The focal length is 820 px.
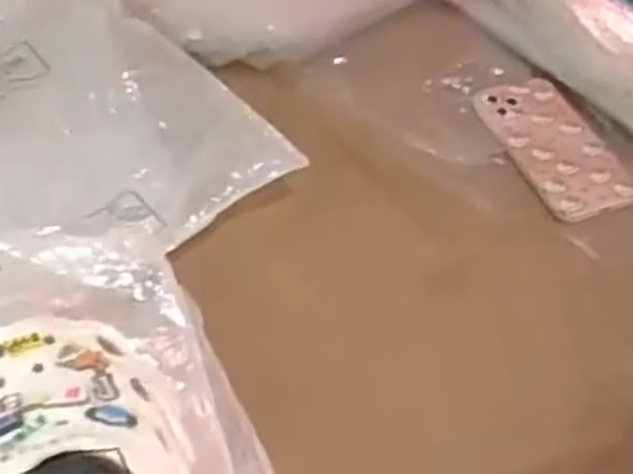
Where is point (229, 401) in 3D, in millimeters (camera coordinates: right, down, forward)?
(-59, 110, 544)

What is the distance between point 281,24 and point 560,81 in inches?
10.00

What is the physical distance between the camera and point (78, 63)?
72.8cm

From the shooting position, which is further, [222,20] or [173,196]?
[222,20]

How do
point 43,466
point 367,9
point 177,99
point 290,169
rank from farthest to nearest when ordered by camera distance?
point 367,9
point 177,99
point 290,169
point 43,466

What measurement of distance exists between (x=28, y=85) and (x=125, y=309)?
266mm

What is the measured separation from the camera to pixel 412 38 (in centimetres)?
78.3

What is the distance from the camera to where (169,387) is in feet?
1.682

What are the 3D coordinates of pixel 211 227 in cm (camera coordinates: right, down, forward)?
(-8.2, -0.6, 64.6)

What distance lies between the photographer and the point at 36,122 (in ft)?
2.297

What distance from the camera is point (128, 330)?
55.7 centimetres

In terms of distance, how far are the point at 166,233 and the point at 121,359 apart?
136 millimetres

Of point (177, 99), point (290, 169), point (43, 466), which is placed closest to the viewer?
point (43, 466)

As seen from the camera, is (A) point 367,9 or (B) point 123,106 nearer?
(B) point 123,106

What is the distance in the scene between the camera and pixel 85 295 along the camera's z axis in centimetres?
55.2

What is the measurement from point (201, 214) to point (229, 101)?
4.72 inches

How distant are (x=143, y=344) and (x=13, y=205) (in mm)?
193

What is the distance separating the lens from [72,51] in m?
0.735

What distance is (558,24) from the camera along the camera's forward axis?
0.738 m

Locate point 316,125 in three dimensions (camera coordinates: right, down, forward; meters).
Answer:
(0.000, -0.094, 0.711)

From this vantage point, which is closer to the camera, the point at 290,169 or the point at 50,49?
the point at 290,169

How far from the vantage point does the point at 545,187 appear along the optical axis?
26.22 inches

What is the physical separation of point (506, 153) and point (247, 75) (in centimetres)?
23.4
